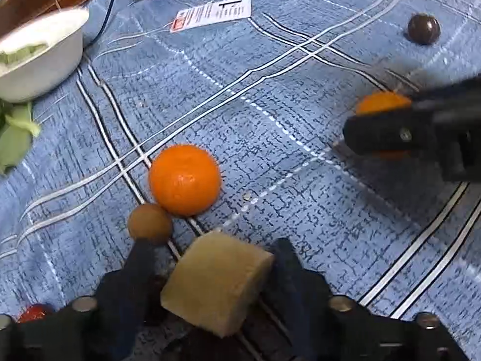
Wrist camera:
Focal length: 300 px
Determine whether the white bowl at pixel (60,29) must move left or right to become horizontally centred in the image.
right
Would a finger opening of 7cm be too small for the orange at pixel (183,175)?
no
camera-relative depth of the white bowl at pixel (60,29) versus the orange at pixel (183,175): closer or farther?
farther
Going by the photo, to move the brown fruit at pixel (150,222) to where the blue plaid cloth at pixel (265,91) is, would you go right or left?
right
